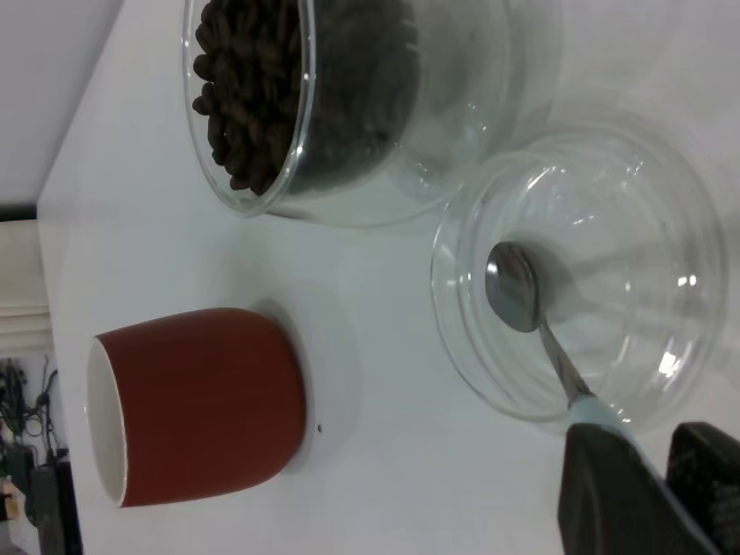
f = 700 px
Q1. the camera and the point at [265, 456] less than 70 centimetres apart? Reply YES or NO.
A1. YES

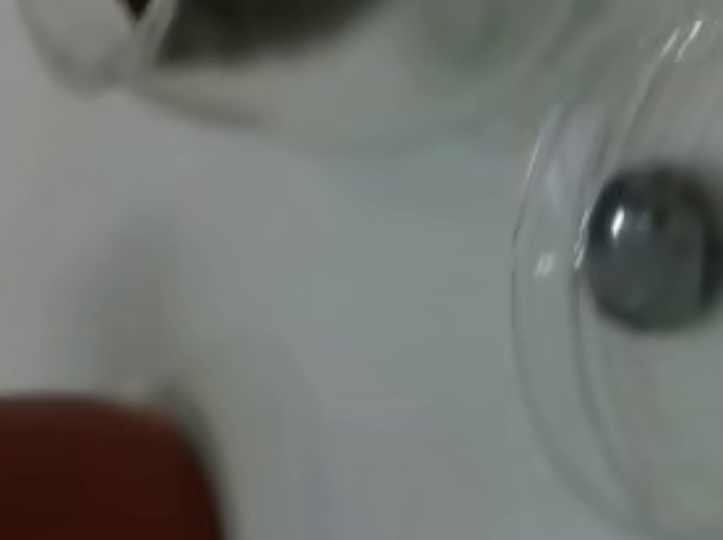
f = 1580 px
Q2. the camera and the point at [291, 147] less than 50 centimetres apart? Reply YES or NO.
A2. YES

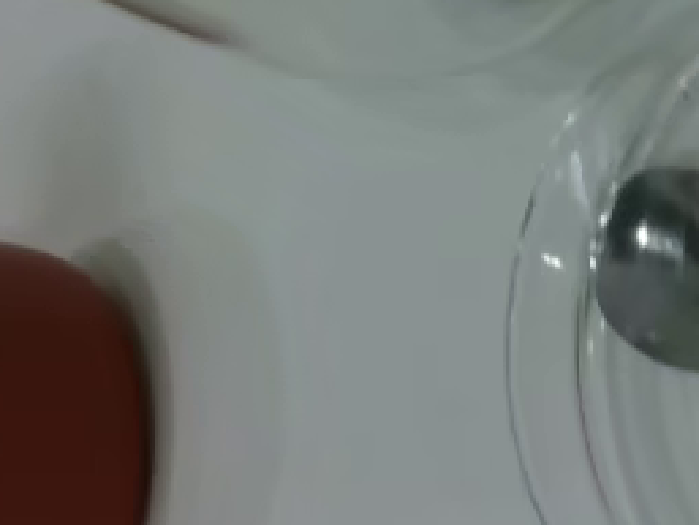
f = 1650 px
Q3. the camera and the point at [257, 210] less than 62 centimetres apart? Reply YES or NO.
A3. YES

